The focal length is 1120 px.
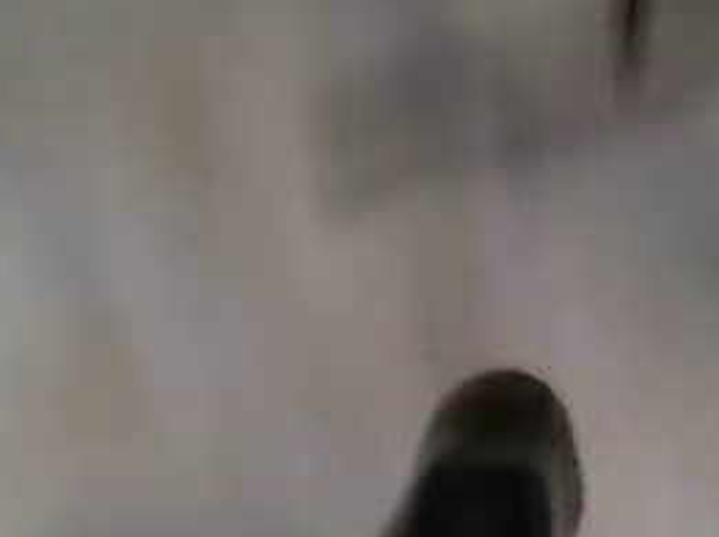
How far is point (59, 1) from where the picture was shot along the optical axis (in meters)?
0.889

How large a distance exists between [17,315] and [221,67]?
228 mm

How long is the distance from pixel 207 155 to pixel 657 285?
0.334 metres

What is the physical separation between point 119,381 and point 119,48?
0.815ft

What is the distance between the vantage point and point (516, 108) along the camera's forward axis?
2.668 feet

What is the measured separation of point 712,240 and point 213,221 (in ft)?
1.159

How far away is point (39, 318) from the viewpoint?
0.825 m

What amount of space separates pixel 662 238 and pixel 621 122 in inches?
3.66

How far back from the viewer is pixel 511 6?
837 millimetres

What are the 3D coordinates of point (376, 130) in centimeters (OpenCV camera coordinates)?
(1.3, -9.8, 82.2)

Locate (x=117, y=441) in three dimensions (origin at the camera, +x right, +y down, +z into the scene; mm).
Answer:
(-162, 120, 792)

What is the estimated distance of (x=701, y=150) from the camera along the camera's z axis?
78.5 centimetres

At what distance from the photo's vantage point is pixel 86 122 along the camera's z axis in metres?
0.857

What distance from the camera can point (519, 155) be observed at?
80.3cm

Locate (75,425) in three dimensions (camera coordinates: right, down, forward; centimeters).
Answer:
(-19.1, 10.9, 80.1)

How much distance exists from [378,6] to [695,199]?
275 mm

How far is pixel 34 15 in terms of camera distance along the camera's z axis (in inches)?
34.98

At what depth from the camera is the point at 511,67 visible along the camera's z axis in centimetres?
82.3
